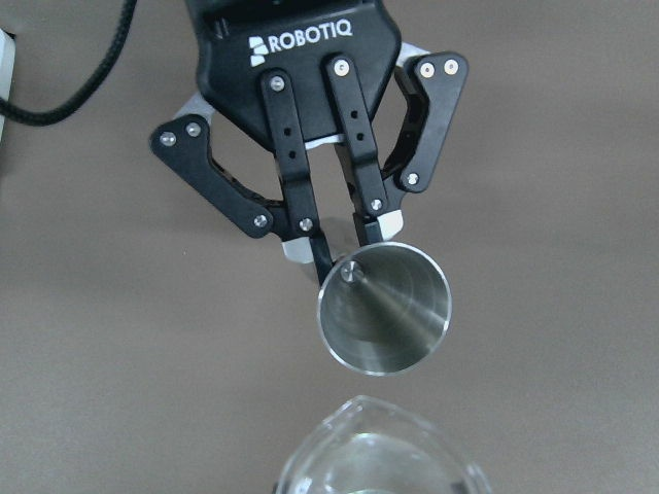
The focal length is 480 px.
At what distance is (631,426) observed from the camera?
34.6cm

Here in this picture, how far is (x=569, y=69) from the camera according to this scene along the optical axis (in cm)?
38.6

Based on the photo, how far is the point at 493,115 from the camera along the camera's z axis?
1.256 ft

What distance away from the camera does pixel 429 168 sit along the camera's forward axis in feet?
0.689

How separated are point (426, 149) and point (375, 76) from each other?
0.125 ft

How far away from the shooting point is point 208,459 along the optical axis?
352 mm

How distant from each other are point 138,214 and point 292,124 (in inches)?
9.26

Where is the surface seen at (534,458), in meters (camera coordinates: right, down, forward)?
(0.148, 0.155, 0.345)

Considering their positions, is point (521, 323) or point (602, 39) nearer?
point (521, 323)

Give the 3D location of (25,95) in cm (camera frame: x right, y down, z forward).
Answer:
(-25.5, -12.6, 39.6)

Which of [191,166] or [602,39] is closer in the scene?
[191,166]

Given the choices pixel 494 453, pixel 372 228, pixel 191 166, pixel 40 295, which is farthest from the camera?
pixel 40 295

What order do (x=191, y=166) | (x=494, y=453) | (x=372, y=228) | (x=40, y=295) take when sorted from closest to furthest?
(x=191, y=166) < (x=372, y=228) < (x=494, y=453) < (x=40, y=295)

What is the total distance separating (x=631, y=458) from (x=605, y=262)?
0.143 metres

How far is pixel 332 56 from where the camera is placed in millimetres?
188

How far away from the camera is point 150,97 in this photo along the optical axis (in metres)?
0.394

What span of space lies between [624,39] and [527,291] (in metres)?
0.225

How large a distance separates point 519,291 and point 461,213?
74 mm

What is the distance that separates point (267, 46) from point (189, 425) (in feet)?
0.932

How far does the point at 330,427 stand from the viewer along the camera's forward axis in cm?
35.2

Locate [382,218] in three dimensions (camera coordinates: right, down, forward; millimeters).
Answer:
(24, -12, 216)

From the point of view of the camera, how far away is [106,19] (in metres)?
0.404

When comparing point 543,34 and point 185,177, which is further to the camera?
point 543,34
